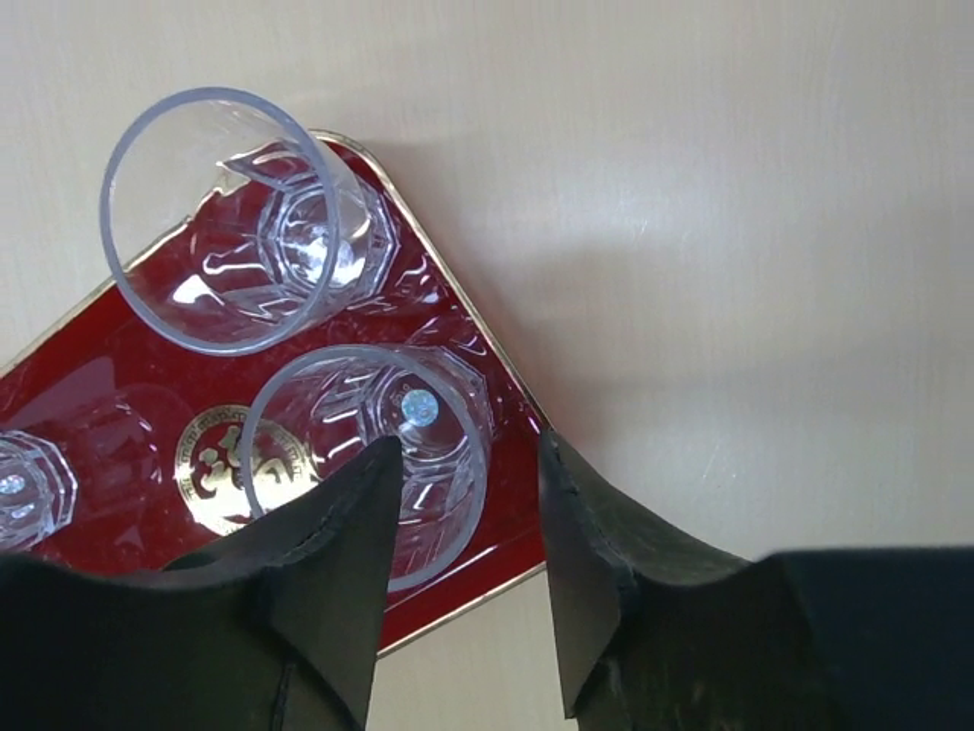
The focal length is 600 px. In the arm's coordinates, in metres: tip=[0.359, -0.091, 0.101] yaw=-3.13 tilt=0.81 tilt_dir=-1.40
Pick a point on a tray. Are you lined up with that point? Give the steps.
Tray: pixel (99, 358)
Going straight down, the gripper lands at: (503, 412)
Gap right in the picture ≈ -0.162 m
Gap up in the picture ≈ 0.019 m
Picture right, in the arm's axes = (cos(yaw), sin(yaw)) = (cos(-3.13), sin(-3.13)) = (-1.000, -0.012)
Picture up, in the arm's axes = (-sin(yaw), cos(yaw)) = (0.012, -1.000)
Move = gap right · picture right + gap up · picture up = -0.162 · (-1.000, -0.012) + 0.019 · (0.012, -1.000) = (0.162, -0.017) m
Target = tip + move = (0.359, -0.091) + (0.162, -0.017) = (0.521, -0.108) m
Length of the move = √(0.162² + (-0.017)²) = 0.163 m
Lined up (within 0.02 m)? 0.163 ≥ 0.02, so no
